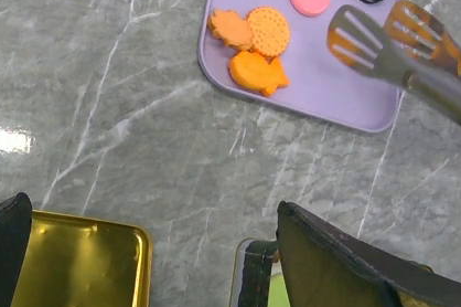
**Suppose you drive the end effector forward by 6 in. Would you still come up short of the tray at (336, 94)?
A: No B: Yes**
B

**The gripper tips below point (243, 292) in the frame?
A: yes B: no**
B

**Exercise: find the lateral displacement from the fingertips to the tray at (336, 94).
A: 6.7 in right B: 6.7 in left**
A

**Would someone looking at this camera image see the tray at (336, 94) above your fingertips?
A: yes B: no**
A

